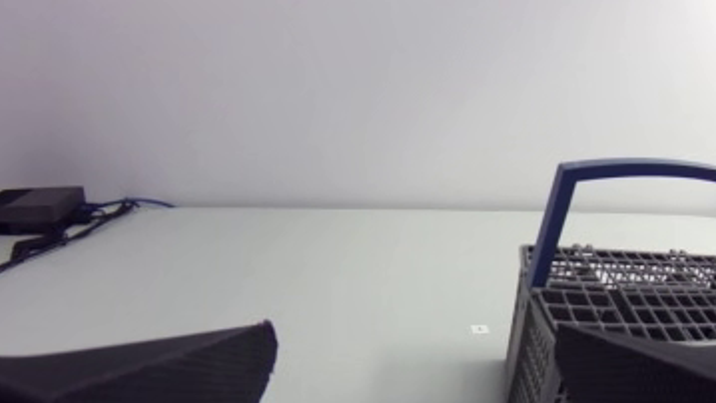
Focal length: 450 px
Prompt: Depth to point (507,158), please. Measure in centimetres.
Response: Looks like 78.1 centimetres.

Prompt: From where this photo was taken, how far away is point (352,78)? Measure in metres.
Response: About 0.744 metres.

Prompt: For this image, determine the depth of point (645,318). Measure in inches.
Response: Maybe 9.9 inches.

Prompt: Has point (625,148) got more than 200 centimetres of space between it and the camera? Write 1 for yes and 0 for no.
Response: 0

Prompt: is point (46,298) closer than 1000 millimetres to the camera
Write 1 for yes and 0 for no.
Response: 1

